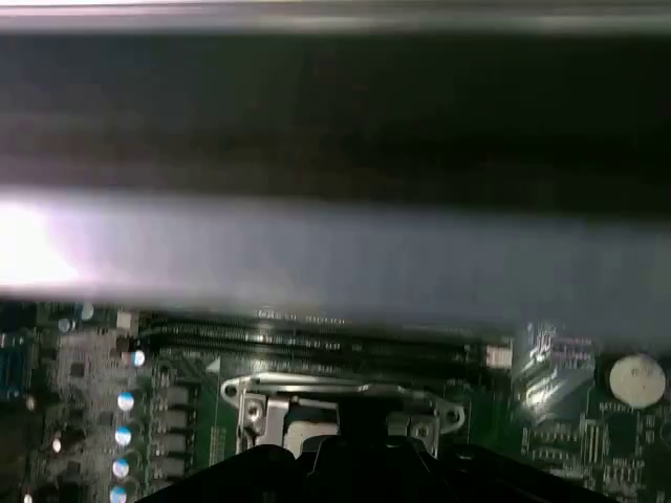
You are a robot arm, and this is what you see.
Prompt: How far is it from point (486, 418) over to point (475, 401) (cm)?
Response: 0.8 cm.

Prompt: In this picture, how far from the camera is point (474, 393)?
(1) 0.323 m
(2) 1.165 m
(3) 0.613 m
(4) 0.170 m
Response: 4

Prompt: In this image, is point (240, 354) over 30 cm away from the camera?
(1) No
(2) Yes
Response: 1

